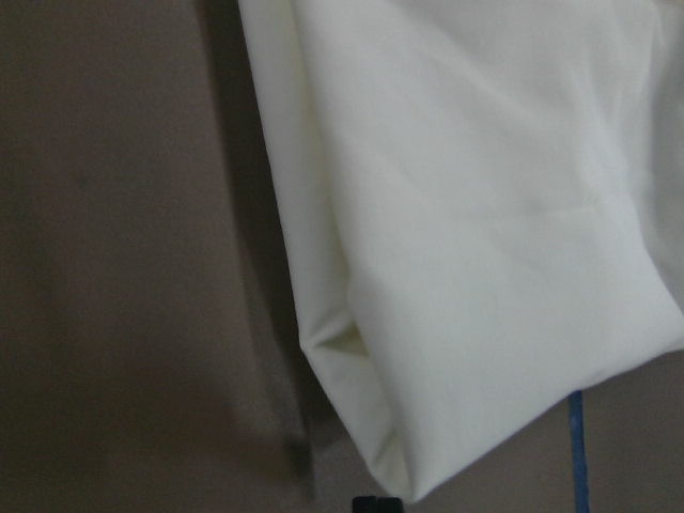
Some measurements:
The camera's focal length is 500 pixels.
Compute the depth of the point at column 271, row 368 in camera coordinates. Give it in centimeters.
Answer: 16.1cm from the camera.
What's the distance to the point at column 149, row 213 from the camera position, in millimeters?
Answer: Estimated at 143mm.
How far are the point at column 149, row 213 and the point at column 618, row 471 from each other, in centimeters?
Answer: ~25.2cm
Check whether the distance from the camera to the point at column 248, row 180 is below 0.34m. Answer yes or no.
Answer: Yes.
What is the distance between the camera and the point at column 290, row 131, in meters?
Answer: Somewhere near 0.160m.
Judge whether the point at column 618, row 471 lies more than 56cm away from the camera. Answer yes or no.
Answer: No.
